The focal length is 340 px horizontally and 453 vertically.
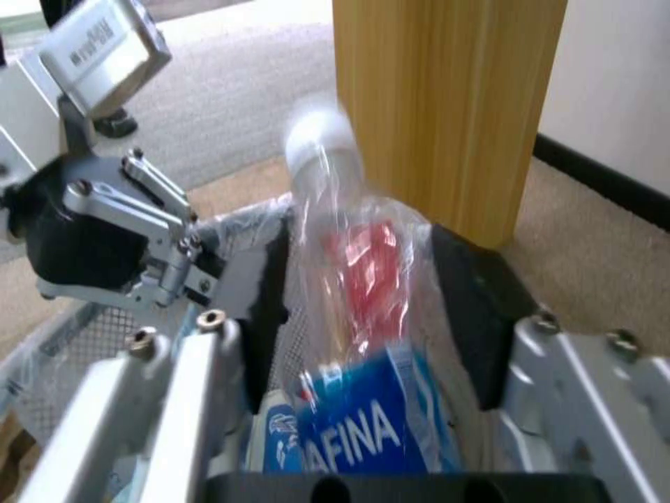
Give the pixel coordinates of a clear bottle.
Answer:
[349, 293]

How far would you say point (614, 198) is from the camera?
2.553 ft

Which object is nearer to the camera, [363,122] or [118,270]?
[118,270]

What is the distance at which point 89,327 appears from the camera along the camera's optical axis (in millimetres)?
170

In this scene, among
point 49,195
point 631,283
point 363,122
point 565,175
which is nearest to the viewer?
point 49,195

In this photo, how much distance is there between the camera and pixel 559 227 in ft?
2.47

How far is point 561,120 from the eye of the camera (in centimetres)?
85.5

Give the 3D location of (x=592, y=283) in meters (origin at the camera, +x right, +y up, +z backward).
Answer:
(0.492, -0.044, -0.656)

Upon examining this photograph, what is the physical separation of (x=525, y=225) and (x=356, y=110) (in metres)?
0.52

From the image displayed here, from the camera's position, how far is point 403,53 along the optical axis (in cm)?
44.8

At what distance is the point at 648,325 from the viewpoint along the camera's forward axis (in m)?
0.59

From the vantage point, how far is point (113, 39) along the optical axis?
0.490 ft

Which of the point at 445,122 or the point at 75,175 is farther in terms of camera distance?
the point at 445,122

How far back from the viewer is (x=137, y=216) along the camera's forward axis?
0.513 ft

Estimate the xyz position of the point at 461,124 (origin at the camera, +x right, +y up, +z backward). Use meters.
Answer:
(0.202, 0.157, -0.556)

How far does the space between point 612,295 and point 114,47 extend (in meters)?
0.79

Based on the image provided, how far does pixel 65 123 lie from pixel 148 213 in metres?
0.04
